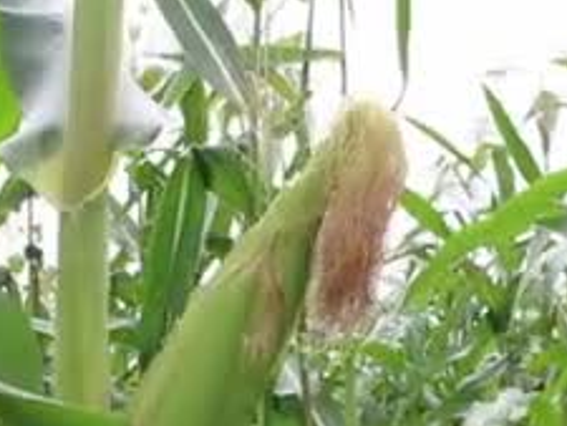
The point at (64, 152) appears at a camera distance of 116.7 cm.
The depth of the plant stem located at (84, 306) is 116.8 cm.
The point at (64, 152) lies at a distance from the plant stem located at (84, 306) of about 7.3 cm.
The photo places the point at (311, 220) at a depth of 114.9 cm.
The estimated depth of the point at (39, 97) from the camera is 119.6 cm.
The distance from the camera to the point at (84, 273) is 117.0 cm.
